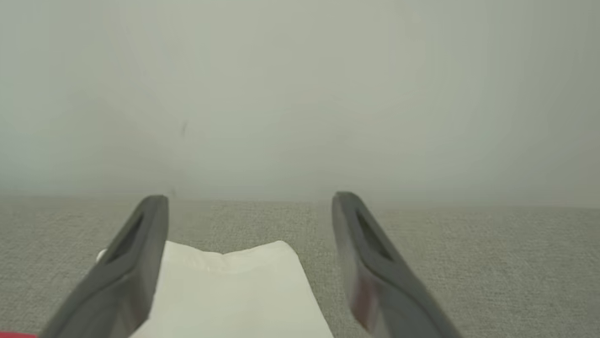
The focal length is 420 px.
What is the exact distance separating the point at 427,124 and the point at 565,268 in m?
0.21

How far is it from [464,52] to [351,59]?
0.345 ft

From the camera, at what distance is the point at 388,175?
47.5cm

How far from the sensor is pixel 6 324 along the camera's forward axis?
21.8 centimetres

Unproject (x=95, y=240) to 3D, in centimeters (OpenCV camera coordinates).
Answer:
(-15.3, 5.3, 29.3)

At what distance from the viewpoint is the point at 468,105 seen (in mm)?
432

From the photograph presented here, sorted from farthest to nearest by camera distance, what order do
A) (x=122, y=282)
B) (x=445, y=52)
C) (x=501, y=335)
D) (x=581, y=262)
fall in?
1. (x=445, y=52)
2. (x=581, y=262)
3. (x=501, y=335)
4. (x=122, y=282)

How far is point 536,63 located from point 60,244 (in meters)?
0.45

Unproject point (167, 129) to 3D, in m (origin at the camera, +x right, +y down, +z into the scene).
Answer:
(-0.152, -0.046, 0.469)

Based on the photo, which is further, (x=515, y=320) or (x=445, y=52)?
(x=445, y=52)

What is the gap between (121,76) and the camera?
1.447 ft

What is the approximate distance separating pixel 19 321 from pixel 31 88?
1.085 feet

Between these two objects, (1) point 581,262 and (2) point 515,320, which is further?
(1) point 581,262

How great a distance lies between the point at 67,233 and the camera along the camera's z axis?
302mm

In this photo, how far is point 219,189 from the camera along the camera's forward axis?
1.641ft

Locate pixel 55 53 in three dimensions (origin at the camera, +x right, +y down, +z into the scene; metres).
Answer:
(-0.265, -0.126, 0.433)

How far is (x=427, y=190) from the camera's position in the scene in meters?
0.48

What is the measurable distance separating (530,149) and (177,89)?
0.38m

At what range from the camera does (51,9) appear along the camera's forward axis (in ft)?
1.35

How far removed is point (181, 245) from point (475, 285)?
0.20 m

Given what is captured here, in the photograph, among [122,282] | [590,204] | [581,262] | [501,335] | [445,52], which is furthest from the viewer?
[590,204]

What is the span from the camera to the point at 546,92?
421 millimetres
